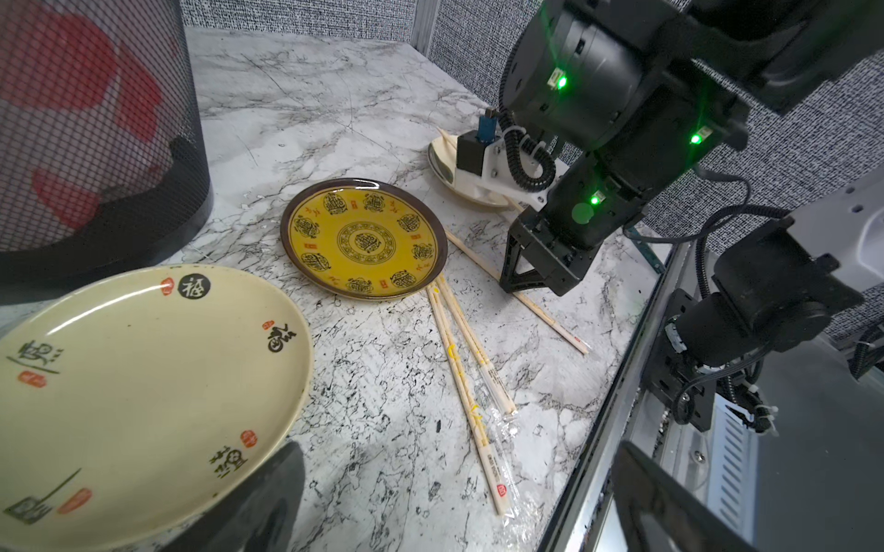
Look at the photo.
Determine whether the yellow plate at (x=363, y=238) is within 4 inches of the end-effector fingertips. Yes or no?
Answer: no
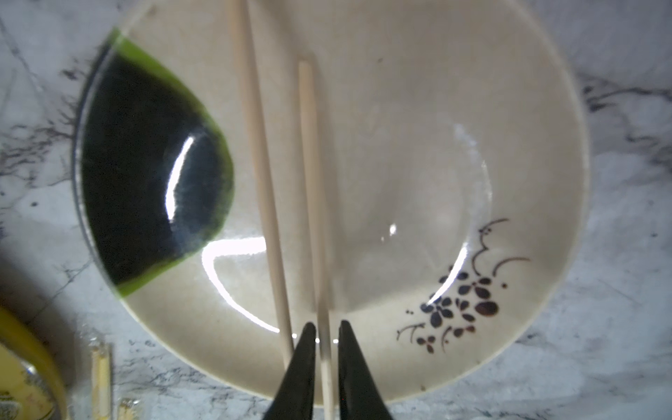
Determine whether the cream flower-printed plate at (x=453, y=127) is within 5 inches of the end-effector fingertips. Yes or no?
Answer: yes
